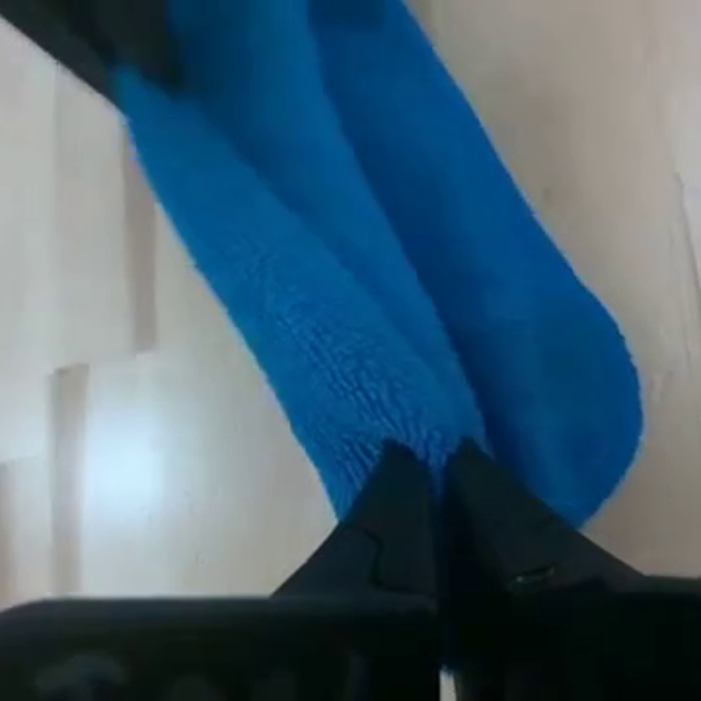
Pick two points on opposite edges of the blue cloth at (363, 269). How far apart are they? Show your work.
Physical span: about 6.5 cm
Opposite edges: (245, 337), (514, 184)
Span in pixels = sqrt((514 - 245)^2 + (337 - 184)^2) = 309 px
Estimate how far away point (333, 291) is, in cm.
12.0
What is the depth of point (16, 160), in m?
0.223
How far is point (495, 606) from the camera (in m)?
0.066
